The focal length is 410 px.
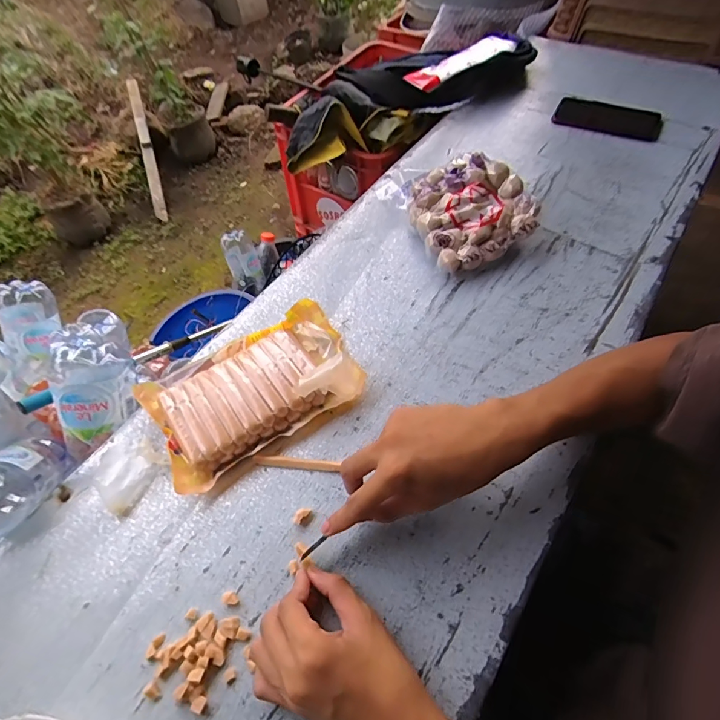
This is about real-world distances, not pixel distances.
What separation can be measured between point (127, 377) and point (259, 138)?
7.404 ft

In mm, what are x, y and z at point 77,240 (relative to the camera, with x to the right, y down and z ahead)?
(-1389, -587, 2016)

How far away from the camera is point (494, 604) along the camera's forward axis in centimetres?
33.1

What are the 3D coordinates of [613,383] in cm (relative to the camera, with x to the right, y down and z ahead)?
(21.9, 2.1, 35.4)

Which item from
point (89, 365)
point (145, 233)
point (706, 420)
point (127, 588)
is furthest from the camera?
point (145, 233)

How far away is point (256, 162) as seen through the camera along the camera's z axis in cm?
226.9

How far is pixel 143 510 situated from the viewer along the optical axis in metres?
0.39

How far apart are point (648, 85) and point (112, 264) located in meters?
2.09

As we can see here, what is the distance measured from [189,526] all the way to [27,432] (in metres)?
0.32

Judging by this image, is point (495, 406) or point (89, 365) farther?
point (89, 365)

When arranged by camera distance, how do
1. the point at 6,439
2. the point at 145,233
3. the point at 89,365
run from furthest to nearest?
the point at 145,233, the point at 6,439, the point at 89,365

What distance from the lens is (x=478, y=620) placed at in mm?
326

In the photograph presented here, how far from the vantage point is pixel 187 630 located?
33.2 cm

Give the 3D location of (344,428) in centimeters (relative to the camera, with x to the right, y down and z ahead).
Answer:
(-1.6, 7.0, 42.1)

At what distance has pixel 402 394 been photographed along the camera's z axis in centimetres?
43.7

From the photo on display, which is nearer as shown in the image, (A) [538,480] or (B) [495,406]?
(B) [495,406]

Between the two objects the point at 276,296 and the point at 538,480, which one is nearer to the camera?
the point at 538,480

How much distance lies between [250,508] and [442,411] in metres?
0.20

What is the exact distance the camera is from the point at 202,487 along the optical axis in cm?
38.5

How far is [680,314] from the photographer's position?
1520 millimetres

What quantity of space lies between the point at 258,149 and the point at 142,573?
93.99 inches

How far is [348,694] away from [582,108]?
2.851 feet

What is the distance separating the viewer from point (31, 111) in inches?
67.41
